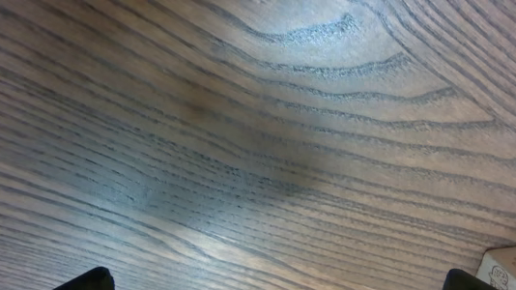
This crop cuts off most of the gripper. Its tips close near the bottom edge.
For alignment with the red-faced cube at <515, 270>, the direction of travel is right.
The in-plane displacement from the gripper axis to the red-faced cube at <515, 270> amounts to 14.4 centimeters to the right and 5.9 centimeters down.
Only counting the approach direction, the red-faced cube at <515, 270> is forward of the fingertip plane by 6.9 centimeters.
